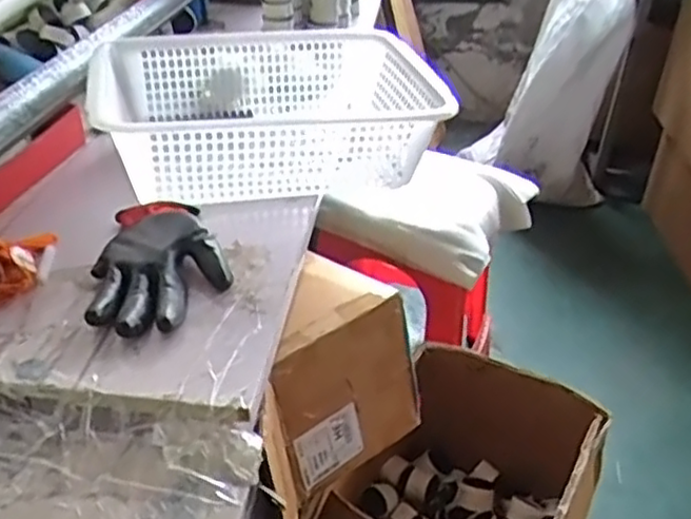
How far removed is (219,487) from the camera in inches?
19.55

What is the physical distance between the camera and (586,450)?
1012 mm

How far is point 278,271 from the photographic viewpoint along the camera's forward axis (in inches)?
27.56

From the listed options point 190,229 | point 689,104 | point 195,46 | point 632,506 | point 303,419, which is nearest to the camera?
point 190,229

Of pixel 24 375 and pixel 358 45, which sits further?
pixel 358 45

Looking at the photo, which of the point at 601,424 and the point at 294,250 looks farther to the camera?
the point at 601,424

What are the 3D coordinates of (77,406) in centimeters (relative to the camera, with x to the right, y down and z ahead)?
(-20.3, 11.1, 54.2)

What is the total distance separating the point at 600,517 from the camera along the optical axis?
1422 mm

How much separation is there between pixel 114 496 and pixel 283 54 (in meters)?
0.69

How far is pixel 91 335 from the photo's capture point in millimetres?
611

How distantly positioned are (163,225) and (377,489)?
0.72 m

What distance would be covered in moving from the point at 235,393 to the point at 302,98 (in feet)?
1.94

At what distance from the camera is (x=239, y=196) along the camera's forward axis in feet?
2.65

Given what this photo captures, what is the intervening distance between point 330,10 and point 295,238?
72.1 centimetres

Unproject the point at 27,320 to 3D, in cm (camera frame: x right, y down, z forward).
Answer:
(-27.5, 5.2, 62.1)

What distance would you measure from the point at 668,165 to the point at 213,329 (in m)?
1.86

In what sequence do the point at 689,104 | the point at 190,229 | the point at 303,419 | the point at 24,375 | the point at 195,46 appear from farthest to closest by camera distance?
the point at 689,104, the point at 195,46, the point at 303,419, the point at 190,229, the point at 24,375

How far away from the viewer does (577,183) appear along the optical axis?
2469 mm

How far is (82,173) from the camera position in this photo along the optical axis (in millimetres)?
852

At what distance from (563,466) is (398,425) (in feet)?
1.17

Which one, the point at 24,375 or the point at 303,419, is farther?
the point at 303,419

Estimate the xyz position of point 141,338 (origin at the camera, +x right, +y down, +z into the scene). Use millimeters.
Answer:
(-172, 66, 606)

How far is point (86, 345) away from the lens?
0.60 metres
